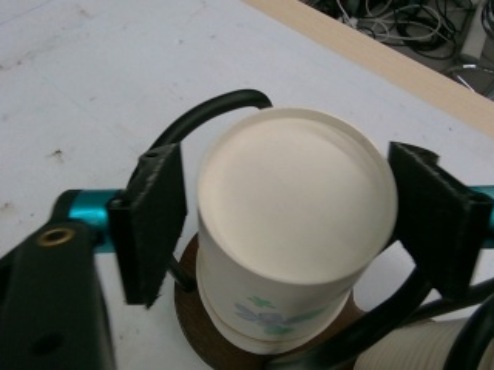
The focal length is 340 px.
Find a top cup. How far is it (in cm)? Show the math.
Location: (294, 224)
Endpoints: (199, 173), (357, 278)
Apparent span = sqrt((357 - 199)^2 + (278 - 173)^2) = 190 px
Real span ≈ 5.0 cm
Depth = focal length * real span / apparent span = 340 * 5.0 / 190 = 8.9 cm
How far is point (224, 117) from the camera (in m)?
0.28
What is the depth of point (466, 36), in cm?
131.2
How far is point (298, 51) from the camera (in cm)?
32.7
